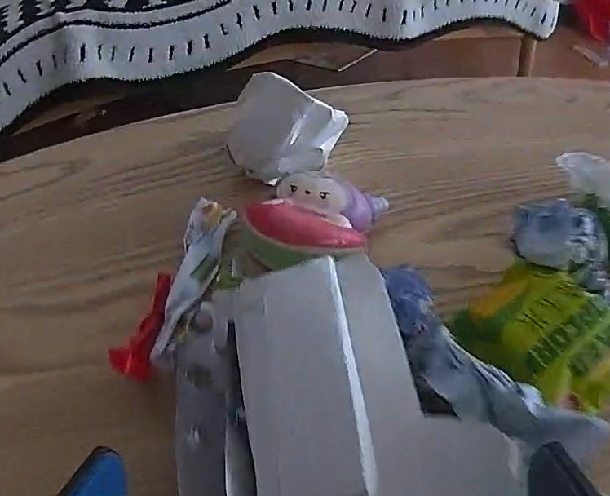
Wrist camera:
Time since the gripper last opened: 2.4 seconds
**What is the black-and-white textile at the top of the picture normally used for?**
A textile like that is normally used to cover furniture or to keep someone warm.

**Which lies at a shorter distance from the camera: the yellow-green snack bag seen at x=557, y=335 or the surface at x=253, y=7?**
the yellow-green snack bag seen at x=557, y=335

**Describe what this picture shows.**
A gripper's view shows a small toy among crumpled wrappers, empty packaging and pale cardboard, with a patterned black-and-white textile behind.

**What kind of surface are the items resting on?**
They are resting on a table with a wood-grain top.

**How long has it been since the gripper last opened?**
It has been 2.4 seconds since the gripper last opened.

